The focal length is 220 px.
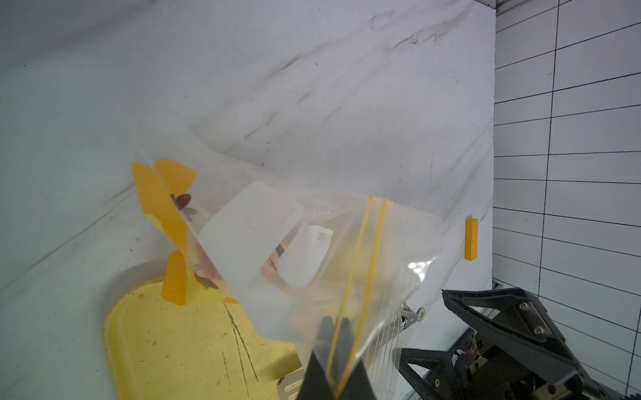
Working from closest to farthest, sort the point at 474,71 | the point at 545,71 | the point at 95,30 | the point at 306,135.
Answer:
the point at 95,30
the point at 306,135
the point at 474,71
the point at 545,71

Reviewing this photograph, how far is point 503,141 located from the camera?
1.987 ft

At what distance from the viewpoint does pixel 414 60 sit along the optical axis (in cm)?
36.8

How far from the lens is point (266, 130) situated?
24.4cm

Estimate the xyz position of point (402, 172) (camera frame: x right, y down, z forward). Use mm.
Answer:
(120, -46, 381)

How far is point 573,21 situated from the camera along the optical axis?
1.527 ft

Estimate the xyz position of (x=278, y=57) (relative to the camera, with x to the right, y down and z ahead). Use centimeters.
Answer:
(-5.7, -14.6, 24.3)

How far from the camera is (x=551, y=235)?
563 millimetres

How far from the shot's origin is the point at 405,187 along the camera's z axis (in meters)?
0.389

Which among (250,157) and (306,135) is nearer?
(250,157)

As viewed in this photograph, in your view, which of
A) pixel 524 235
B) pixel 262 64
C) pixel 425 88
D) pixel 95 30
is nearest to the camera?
pixel 95 30

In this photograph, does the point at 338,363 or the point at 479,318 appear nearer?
the point at 338,363

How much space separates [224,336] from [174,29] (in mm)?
277

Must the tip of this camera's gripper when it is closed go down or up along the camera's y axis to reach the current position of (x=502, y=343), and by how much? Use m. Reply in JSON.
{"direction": "down", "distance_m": 0.046}

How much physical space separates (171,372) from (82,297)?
10.0 cm

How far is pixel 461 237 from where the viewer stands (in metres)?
0.525

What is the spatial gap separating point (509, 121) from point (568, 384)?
24.05 inches

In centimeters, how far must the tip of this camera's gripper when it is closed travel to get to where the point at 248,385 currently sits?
24.1

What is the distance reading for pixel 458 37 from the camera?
17.10 inches

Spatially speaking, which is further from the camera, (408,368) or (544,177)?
(544,177)

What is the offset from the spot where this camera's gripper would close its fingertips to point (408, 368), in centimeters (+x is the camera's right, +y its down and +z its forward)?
(7.2, 9.7, 11.7)

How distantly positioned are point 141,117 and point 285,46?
155 mm

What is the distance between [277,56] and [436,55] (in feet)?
1.006

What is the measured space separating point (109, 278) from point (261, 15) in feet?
0.870

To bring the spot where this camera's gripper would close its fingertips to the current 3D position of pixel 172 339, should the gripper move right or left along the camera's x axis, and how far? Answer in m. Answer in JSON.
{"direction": "left", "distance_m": 0.150}

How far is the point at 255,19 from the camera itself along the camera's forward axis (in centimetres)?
22.5

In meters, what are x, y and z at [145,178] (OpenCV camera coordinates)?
(-0.157, -0.018, 0.189)
